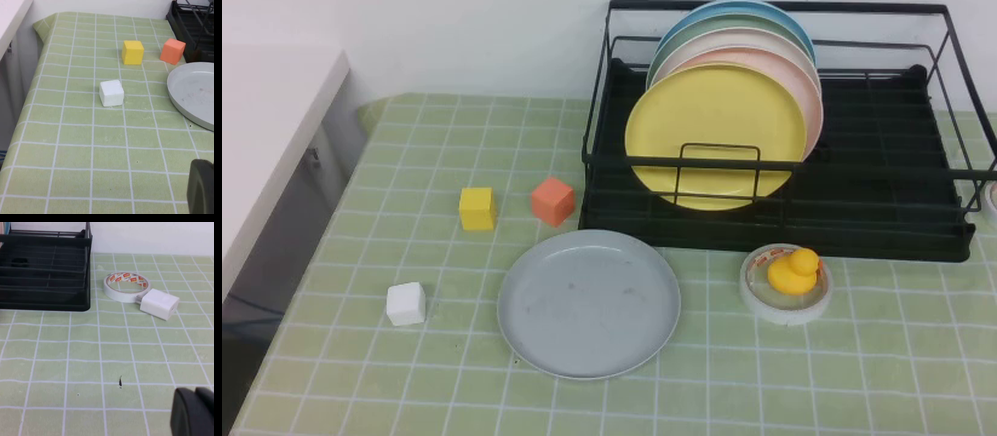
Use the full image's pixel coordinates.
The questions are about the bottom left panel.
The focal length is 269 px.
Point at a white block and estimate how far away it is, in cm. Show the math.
Position in the image: (159, 304)
Endpoints: (143, 297), (175, 310)
Size in the image = sqrt((175 - 143)**2 + (310 - 297)**2) = 35 px
Physical size ~ 6.3 cm
Depth = focal length * physical size / size in the image = 269 * 6.3 / 35 = 48.4 cm
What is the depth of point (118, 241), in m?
0.691
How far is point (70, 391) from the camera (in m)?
0.360
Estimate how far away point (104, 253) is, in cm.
69.0
